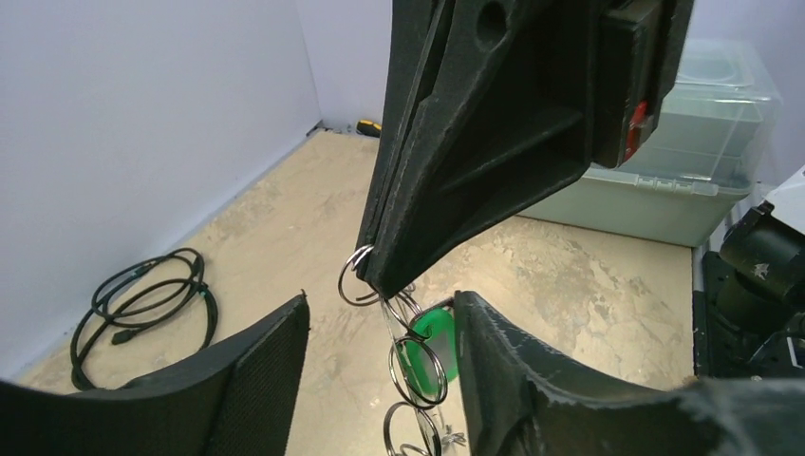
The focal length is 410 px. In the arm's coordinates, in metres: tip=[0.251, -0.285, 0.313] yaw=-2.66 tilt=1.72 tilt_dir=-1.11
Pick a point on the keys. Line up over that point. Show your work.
Keys: pixel (416, 368)
Spot straight below the gripper: (386, 298)
Gap right in the picture: about 0.009 m
Gap up in the picture: about -0.023 m
Picture right, in the arm's axes = (cos(yaw), sin(yaw)) = (cos(-2.66), sin(-2.66)) = (-0.886, -0.463)
Picture up, in the arm's axes = (-sin(yaw), cos(yaw)) = (0.463, -0.886)
Move = gap right * picture right + gap up * picture up = 0.009 * (-0.886, -0.463) + (-0.023) * (0.463, -0.886) = (-0.019, 0.016) m
Target = tip + move = (0.251, -0.285) + (-0.019, 0.016) = (0.232, -0.269) m
Length of the move = sqrt((-0.019)^2 + 0.016^2) = 0.025 m
Already lined up (within 0.02 m)? 0.025 >= 0.02, so no
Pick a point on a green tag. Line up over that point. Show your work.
Green tag: pixel (439, 329)
Spot straight below the gripper: (386, 298)
Gap right in the picture: about 0.018 m
Gap up in the picture: about -0.011 m
Picture right, in the arm's axes = (cos(yaw), sin(yaw)) = (cos(-2.66), sin(-2.66)) = (-0.886, -0.463)
Picture up, in the arm's axes = (-sin(yaw), cos(yaw)) = (0.463, -0.886)
Move = gap right * picture right + gap up * picture up = 0.018 * (-0.886, -0.463) + (-0.011) * (0.463, -0.886) = (-0.021, 0.001) m
Target = tip + move = (0.251, -0.285) + (-0.021, 0.001) = (0.230, -0.284) m
Length of the move = sqrt((-0.021)^2 + 0.001^2) = 0.021 m
Already lined up (within 0.02 m)? 0.021 >= 0.02, so no
